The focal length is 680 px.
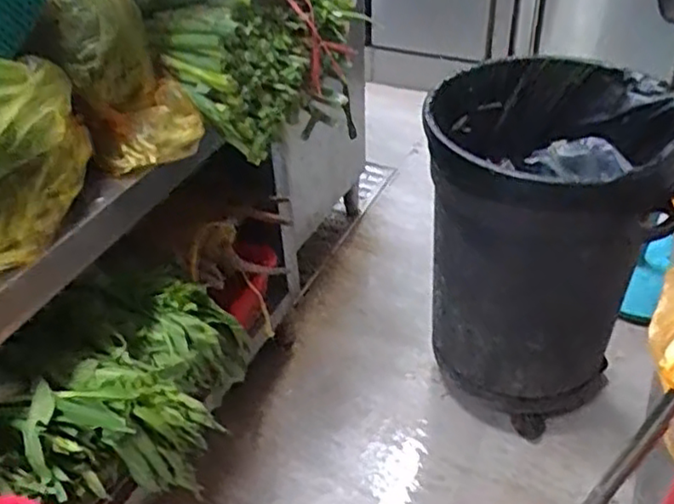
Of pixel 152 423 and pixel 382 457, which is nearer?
pixel 152 423

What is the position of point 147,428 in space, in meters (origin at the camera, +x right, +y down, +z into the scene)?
(-0.275, 0.257, 0.987)

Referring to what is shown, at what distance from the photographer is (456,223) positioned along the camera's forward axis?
4.652 feet

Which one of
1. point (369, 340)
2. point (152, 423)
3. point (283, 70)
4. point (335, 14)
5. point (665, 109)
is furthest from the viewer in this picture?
point (369, 340)

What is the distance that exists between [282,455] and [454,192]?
731mm

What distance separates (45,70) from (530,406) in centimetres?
123.0

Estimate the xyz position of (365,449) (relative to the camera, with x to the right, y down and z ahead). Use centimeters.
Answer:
(6.8, 47.3, 163.0)

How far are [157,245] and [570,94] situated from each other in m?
0.94

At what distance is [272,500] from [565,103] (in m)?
1.07

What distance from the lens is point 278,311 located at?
1.78 metres

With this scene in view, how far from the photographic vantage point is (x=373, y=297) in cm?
194.6

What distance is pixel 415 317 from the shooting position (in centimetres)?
189.8

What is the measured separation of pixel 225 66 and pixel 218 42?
4.4cm

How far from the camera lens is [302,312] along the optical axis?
200.6 centimetres

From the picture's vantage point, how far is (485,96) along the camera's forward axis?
1487mm

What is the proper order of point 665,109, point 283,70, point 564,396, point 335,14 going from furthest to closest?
point 564,396
point 665,109
point 335,14
point 283,70

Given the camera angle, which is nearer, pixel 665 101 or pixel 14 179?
pixel 14 179

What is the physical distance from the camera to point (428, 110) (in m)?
1.36

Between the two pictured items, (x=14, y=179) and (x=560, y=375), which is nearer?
(x=14, y=179)

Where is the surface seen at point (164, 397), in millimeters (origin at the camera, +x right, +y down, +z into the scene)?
(-250, 211, 985)

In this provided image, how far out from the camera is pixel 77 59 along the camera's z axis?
3.335 feet

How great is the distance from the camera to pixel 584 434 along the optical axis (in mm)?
1661

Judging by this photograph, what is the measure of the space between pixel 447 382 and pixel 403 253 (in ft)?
1.50
